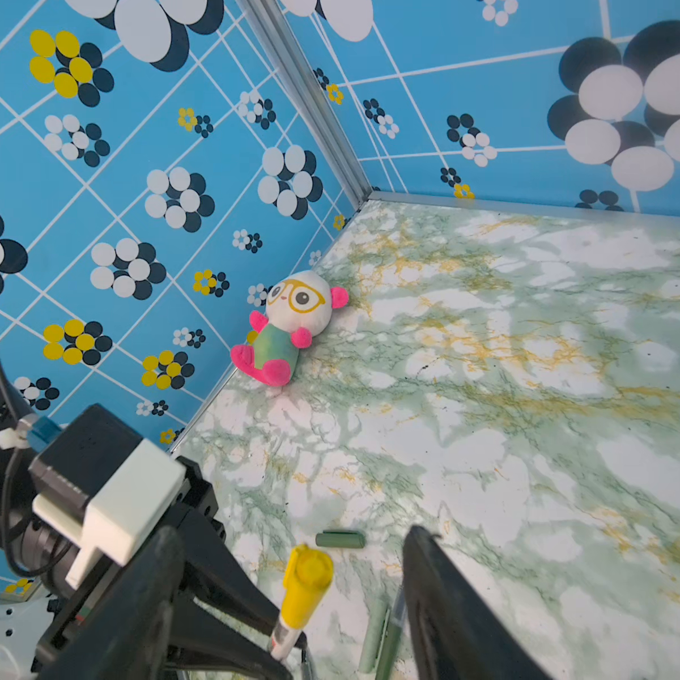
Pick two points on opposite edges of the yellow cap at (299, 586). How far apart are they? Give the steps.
Real span ≈ 1.3 cm
Edge pixels: (283, 582), (323, 594)
Span in pixels = √((323 − 283)² + (594 − 582)²) = 42 px
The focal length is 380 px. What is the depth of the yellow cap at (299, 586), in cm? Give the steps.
Distance from the camera = focal length × real span / span in pixels = 380 × 1.3 / 42 = 11.8 cm
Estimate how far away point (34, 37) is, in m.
0.481
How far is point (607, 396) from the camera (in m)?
0.357
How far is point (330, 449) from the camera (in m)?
0.499
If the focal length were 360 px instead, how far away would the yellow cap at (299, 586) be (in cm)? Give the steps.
Distance from the camera = focal length × real span / span in pixels = 360 × 1.3 / 42 = 11.1 cm
